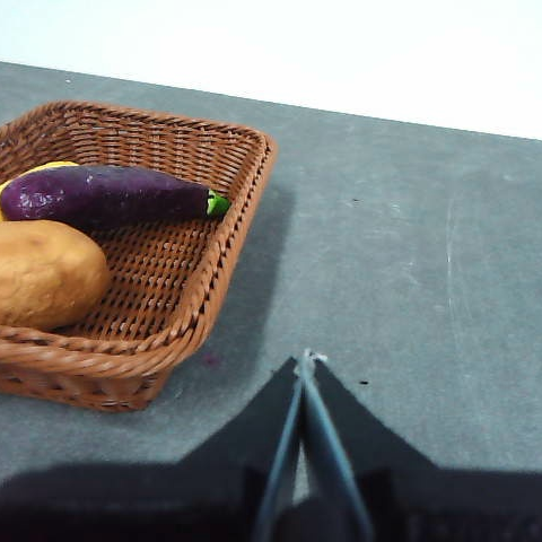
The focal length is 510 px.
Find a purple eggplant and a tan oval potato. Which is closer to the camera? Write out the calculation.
Purple eggplant: pixel (90, 198), depth ≈ 28.7 cm
Tan oval potato: pixel (33, 273), depth ≈ 23.2 cm
Comparison: 23.2 < 28.7
Closer to the camera: tan oval potato
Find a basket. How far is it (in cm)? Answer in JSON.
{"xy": [111, 361], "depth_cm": 19.7}
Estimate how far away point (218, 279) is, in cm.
24.4
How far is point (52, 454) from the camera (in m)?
0.228
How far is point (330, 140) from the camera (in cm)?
61.2
